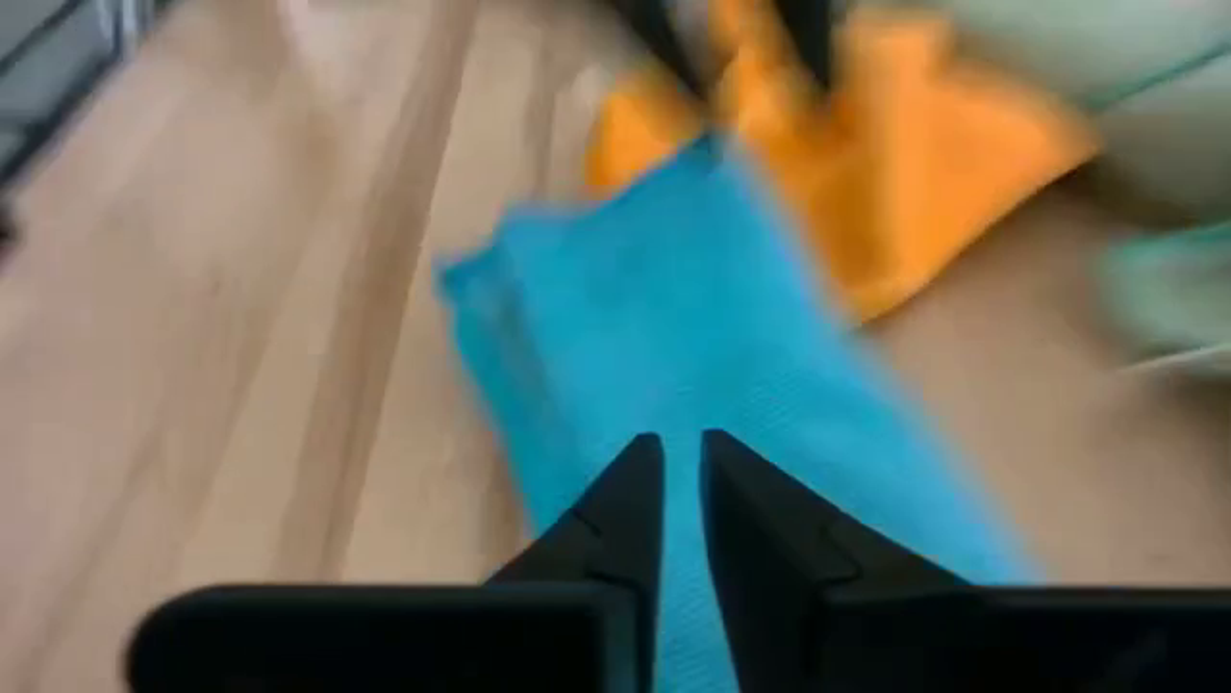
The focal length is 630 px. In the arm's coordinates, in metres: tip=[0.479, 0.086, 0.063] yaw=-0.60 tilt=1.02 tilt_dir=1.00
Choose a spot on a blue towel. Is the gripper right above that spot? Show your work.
Blue towel: pixel (647, 324)
Going straight down, the gripper lands at: (670, 581)
Gap right in the picture: about -0.004 m
Gap up in the picture: about 0.066 m
Picture right, in the arm's axes = (cos(yaw), sin(yaw)) = (cos(-0.60), sin(-0.60)) = (0.825, -0.565)
Picture up, in the arm's axes = (-sin(yaw), cos(yaw)) = (0.565, 0.825)
Move = gap right * picture right + gap up * picture up = -0.004 * (0.825, -0.565) + 0.066 * (0.565, 0.825) = (0.034, 0.057) m
Goal = tip + move = (0.479, 0.086) + (0.034, 0.057) = (0.513, 0.143) m
Length of the move = sqrt(0.034^2 + 0.057^2) = 0.066 m
Lined up (within 0.02 m)? 0.066 >= 0.02, so no
